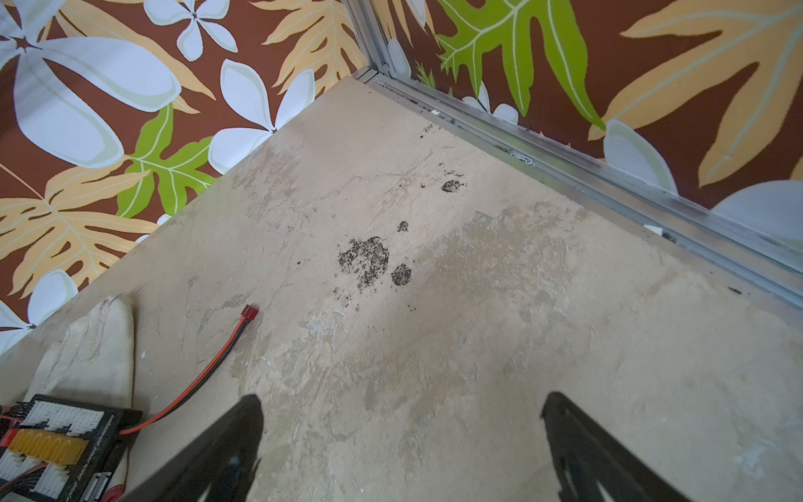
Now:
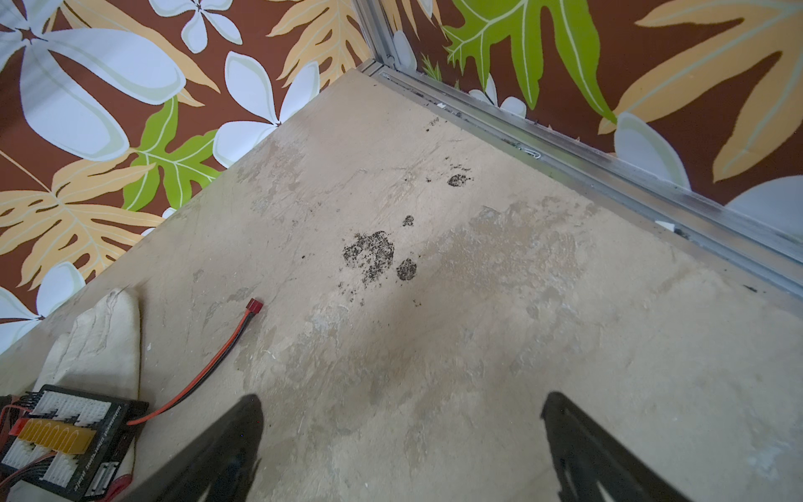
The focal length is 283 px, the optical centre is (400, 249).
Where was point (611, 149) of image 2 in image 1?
[601, 155]
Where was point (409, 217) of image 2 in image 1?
[404, 223]
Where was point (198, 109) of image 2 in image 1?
[194, 116]
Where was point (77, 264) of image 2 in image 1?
[69, 271]
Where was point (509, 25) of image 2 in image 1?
[500, 34]
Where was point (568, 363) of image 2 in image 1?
[560, 366]
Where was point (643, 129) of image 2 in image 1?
[630, 135]
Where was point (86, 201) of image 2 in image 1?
[79, 208]
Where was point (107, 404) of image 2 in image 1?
[99, 413]
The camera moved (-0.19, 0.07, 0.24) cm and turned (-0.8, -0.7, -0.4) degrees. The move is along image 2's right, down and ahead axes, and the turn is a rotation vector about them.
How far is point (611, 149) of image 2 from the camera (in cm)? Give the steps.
Same point in image 1: (601, 155)
Lens distortion: small
Corrected for the turn = (601, 155) rotated by (0.8, 0.7, 0.4) degrees = (608, 151)
Disparity in x = 608 - 611 = -3 px, too small to triangulate
Estimated depth ~ 26.9 cm
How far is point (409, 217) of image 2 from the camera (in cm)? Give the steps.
Same point in image 1: (404, 223)
Lens distortion: small
Corrected for the turn = (404, 223) rotated by (0.8, 0.7, 0.4) degrees = (408, 219)
Disparity in y = 219 - 217 = 2 px, too small to triangulate
Estimated depth ~ 26.8 cm
